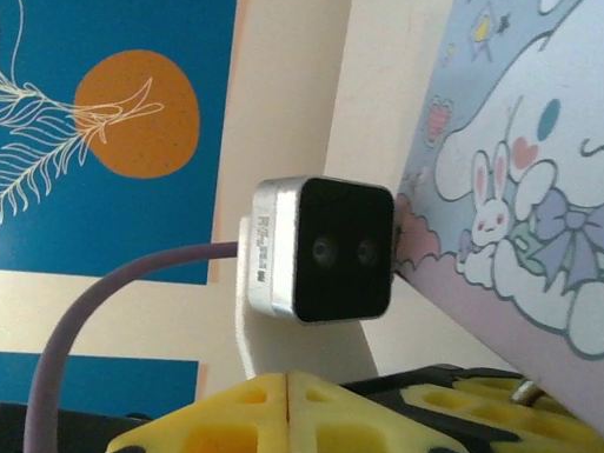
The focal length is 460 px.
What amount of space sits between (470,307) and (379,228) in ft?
0.161

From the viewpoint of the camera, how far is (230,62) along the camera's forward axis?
589 mm

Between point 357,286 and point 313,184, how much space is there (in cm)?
3.5

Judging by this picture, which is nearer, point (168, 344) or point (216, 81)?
point (216, 81)

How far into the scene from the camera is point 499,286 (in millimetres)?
94

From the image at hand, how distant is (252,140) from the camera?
0.617 metres

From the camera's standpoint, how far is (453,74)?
5.45 inches

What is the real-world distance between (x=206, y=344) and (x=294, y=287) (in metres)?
0.591

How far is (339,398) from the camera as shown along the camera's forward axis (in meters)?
0.078

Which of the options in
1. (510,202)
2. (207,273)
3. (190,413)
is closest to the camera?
(190,413)

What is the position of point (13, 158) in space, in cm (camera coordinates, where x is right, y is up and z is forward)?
(-36.5, 8.7, 56.6)

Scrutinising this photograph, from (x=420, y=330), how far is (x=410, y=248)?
18.5cm

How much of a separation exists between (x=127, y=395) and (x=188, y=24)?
0.530 m

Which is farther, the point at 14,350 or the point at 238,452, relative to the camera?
the point at 14,350

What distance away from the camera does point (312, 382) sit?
8.5 cm

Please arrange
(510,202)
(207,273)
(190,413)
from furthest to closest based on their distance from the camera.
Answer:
(207,273) > (510,202) > (190,413)

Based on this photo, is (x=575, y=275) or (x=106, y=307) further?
(x=106, y=307)

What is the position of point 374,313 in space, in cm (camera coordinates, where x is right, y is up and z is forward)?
(2.3, -2.8, 14.7)

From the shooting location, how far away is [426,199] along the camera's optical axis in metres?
0.140

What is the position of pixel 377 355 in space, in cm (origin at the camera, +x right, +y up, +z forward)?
(6.1, -10.5, 37.5)

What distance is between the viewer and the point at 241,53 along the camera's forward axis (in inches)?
23.18

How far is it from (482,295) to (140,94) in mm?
566

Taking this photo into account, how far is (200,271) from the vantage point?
0.648m
